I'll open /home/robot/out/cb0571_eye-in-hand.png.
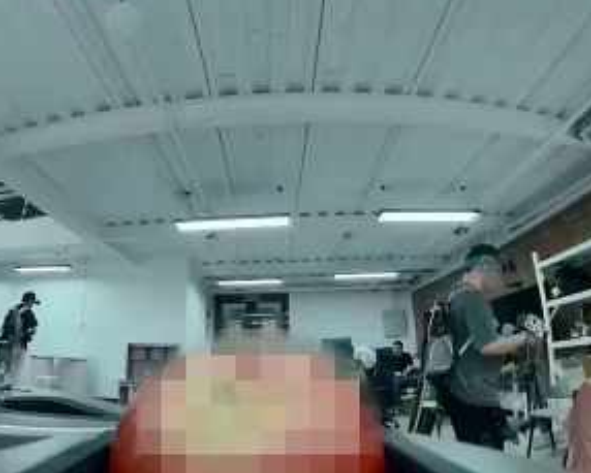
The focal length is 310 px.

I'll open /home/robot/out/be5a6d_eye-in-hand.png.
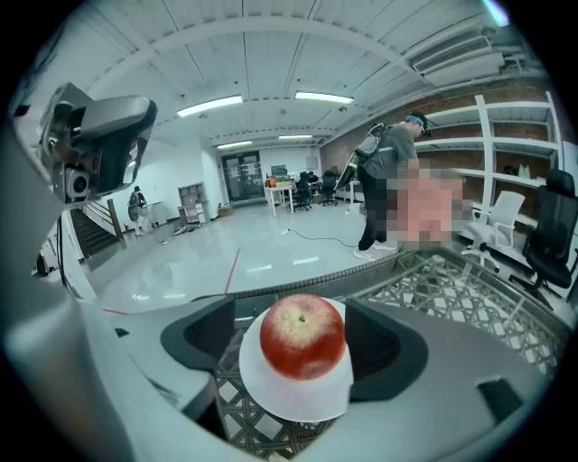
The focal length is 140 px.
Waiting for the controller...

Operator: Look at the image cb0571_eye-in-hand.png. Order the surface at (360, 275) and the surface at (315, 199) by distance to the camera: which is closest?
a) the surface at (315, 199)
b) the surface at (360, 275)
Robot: a)
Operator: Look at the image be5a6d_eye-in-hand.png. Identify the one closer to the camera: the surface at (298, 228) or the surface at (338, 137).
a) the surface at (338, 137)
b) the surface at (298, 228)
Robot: b)
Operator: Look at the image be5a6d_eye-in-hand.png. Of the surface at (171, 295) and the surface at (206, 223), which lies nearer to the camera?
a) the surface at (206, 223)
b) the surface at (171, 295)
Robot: b)
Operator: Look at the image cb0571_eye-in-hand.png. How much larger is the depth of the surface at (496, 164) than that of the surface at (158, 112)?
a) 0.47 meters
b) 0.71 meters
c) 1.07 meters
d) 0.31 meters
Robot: c)
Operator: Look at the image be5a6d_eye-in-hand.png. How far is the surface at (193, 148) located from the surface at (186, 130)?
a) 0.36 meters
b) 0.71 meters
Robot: b)
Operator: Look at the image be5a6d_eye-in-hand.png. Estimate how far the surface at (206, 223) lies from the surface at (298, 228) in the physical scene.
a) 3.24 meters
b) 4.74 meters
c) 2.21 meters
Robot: a)
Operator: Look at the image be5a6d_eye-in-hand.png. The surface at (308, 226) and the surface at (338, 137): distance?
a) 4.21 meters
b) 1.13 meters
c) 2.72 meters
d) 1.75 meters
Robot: a)
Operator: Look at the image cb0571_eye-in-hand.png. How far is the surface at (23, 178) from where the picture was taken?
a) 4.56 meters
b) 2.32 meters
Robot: b)
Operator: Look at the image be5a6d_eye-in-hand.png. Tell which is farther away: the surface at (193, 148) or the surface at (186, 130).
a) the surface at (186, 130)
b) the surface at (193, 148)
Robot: b)
